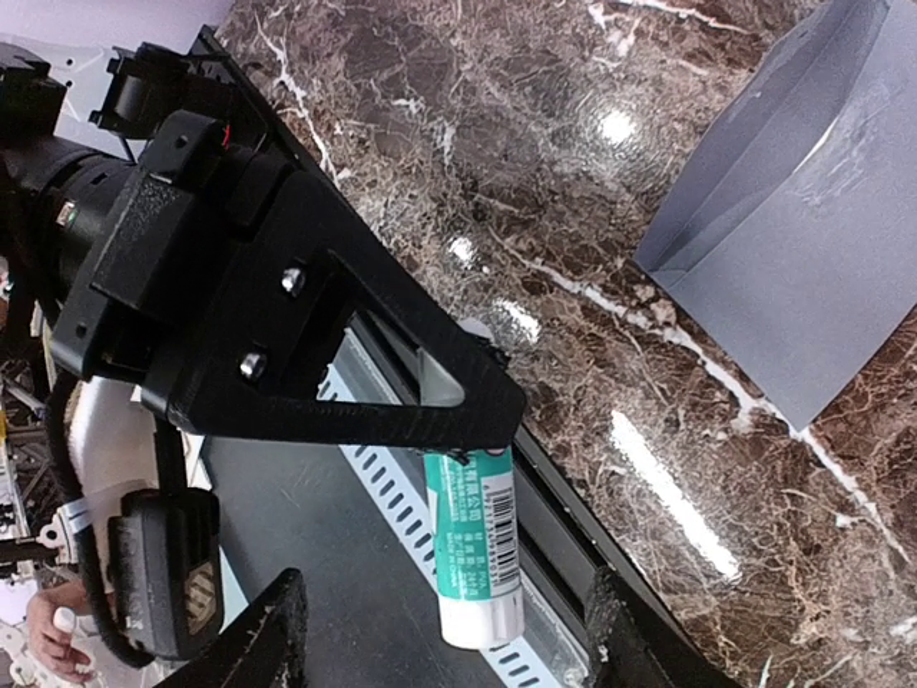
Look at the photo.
Going sideways, which direction moves the gripper away from the envelope: right or left?
(A) left (B) right
A
Relative to the envelope, which way is the small white cap at (485,624) in the photo: right or left?
(A) left (B) right
A
Which vertical direction in the image leads the gripper toward the small white cap at (485,624)?
(A) up (B) down
B
Where is the small white cap at (485,624) vertically in the frame compared to the envelope, up or down?
(A) down (B) up
A
